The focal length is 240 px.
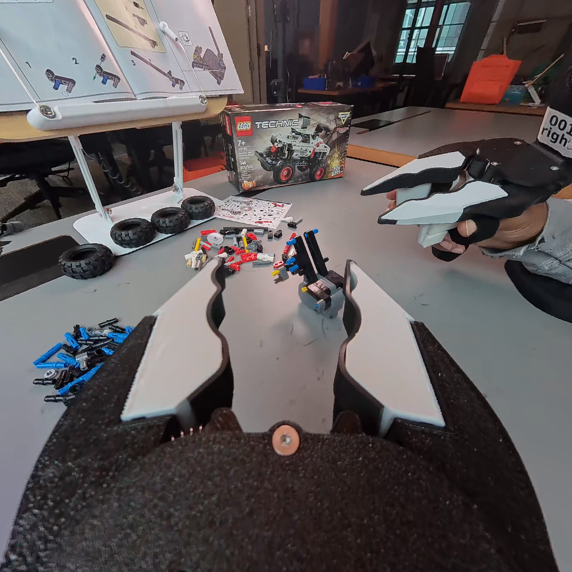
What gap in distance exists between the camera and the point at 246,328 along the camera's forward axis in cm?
24.9

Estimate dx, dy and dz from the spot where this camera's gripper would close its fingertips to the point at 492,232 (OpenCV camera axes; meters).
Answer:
(0.189, -0.035, 0.066)

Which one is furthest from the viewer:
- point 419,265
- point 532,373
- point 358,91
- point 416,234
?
point 358,91

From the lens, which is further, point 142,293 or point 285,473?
point 142,293

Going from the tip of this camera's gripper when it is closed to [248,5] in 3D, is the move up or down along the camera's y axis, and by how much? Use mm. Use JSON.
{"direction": "up", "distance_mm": 3921}

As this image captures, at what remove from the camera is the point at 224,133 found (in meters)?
0.471

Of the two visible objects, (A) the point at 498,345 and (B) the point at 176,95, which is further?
(B) the point at 176,95

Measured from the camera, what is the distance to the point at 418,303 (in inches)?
10.90

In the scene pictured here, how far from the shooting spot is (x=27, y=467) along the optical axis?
6.30 inches

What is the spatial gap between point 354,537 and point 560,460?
9.18 inches

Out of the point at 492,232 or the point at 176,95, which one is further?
the point at 176,95

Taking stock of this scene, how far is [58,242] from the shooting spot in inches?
14.28

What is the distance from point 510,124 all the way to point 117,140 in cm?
224.0

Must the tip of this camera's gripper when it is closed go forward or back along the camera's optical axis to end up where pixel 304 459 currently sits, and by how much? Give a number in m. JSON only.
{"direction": "back", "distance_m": 0.104}

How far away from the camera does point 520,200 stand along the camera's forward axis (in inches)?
7.60

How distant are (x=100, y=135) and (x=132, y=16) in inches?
57.61

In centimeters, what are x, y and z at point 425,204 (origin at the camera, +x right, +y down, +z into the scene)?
(11.8, -6.9, 20.3)

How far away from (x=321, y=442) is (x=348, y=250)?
33.1cm

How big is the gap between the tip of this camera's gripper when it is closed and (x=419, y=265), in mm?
256

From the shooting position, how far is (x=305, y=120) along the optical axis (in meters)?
0.472

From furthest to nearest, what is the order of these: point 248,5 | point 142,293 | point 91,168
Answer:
point 248,5, point 91,168, point 142,293

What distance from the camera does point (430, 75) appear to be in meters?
2.927

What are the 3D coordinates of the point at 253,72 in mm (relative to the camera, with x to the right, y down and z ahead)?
(-507, -3344, 3764)

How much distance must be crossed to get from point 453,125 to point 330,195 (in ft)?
2.874

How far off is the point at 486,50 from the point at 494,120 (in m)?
4.534

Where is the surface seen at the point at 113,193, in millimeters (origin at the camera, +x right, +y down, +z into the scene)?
(-1530, -825, 2134)

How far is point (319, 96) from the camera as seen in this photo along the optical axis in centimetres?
276.6
